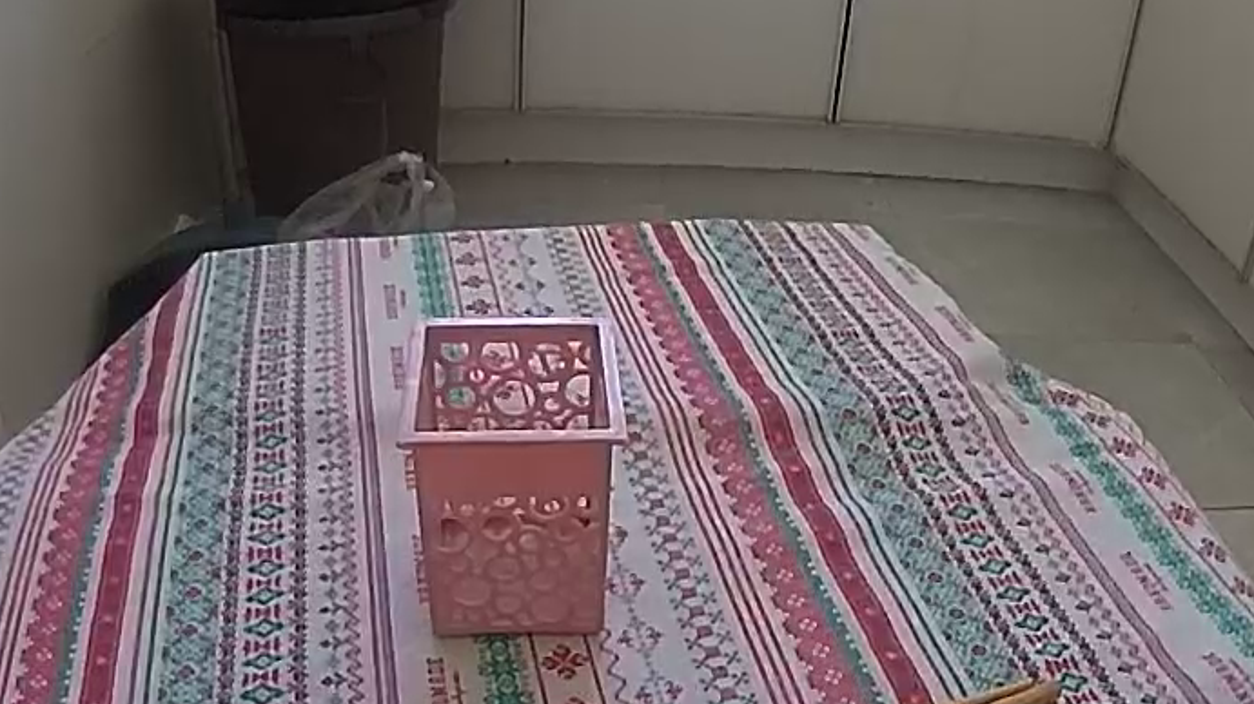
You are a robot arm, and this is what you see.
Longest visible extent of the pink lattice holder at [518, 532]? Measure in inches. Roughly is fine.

about 5 inches

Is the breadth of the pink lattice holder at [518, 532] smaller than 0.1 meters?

yes

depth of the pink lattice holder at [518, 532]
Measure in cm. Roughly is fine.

about 40 centimeters

